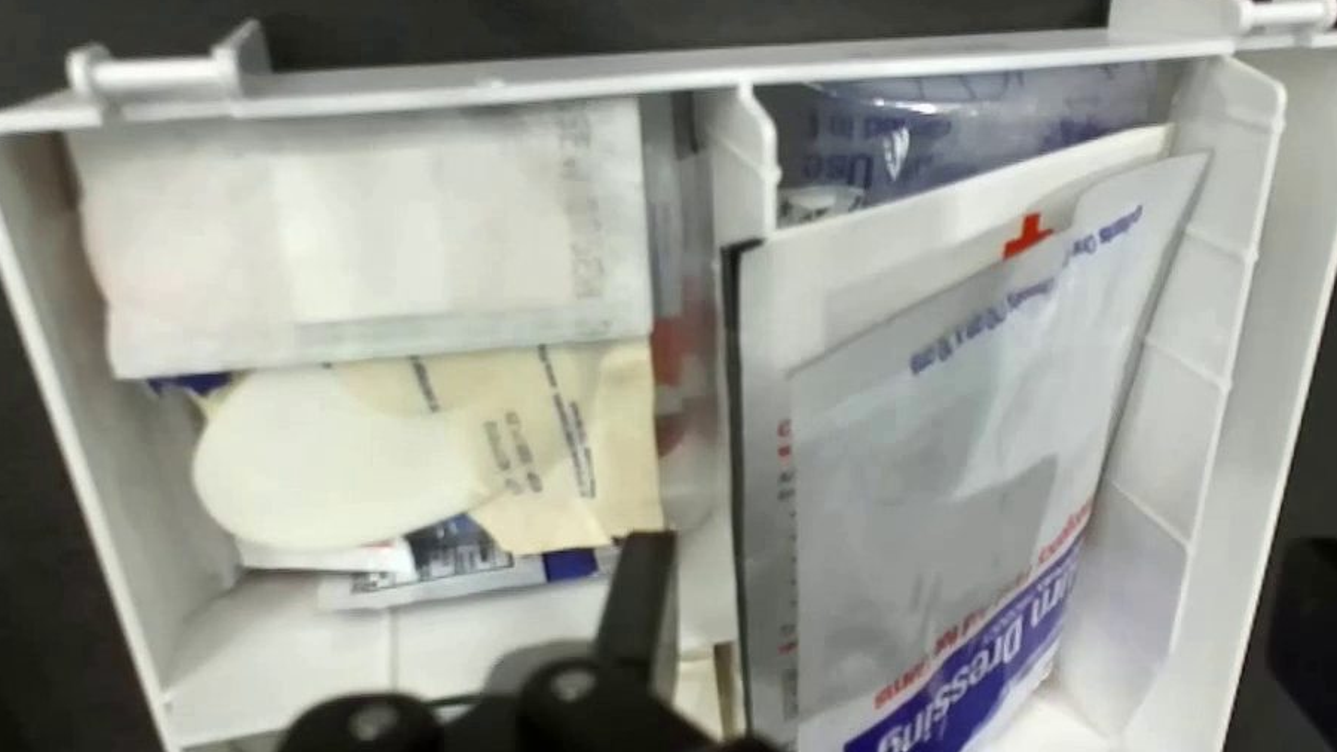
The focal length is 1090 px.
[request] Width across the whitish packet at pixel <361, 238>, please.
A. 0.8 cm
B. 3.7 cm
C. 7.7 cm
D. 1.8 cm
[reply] B. 3.7 cm
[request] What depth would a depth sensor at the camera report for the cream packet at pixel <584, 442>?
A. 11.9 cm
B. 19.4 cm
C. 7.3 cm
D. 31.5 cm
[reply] B. 19.4 cm
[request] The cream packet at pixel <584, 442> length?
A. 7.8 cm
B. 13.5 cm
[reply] A. 7.8 cm
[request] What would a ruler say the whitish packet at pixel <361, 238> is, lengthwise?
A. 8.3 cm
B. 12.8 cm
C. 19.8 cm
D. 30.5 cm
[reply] A. 8.3 cm
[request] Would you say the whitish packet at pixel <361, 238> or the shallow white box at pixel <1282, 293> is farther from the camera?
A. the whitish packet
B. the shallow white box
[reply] B. the shallow white box
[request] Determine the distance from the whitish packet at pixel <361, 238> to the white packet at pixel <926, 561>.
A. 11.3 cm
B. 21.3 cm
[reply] A. 11.3 cm
